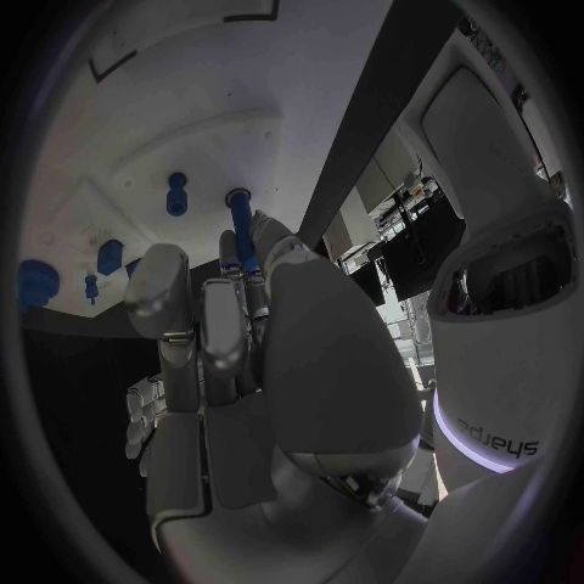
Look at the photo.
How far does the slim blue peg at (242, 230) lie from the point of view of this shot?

Depth: 11.4 cm.

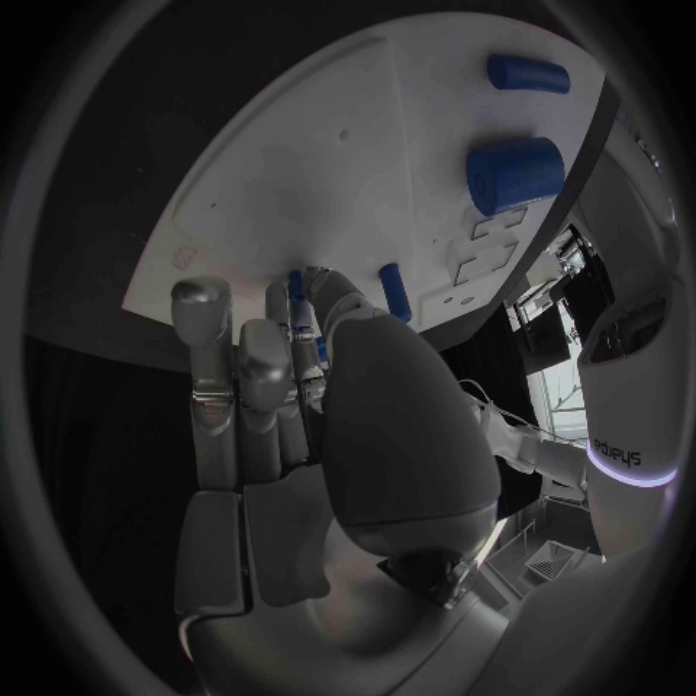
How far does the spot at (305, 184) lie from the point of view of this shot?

Depth: 7.4 cm.

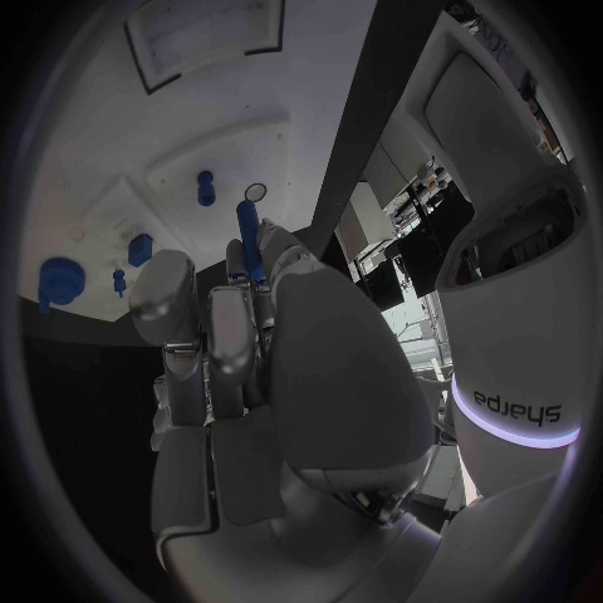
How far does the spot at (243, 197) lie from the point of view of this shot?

Depth: 14.7 cm.

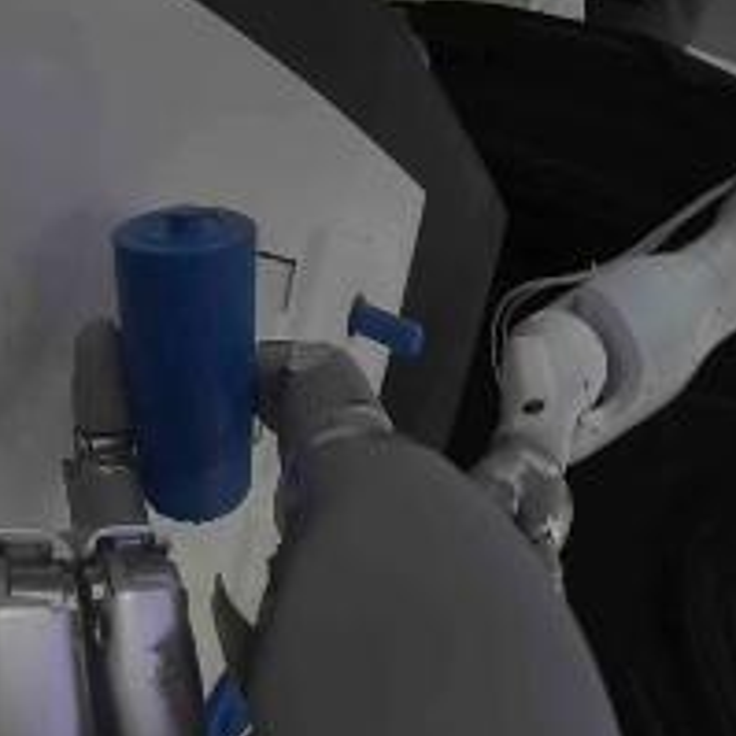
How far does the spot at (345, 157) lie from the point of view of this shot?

Depth: 26.2 cm.

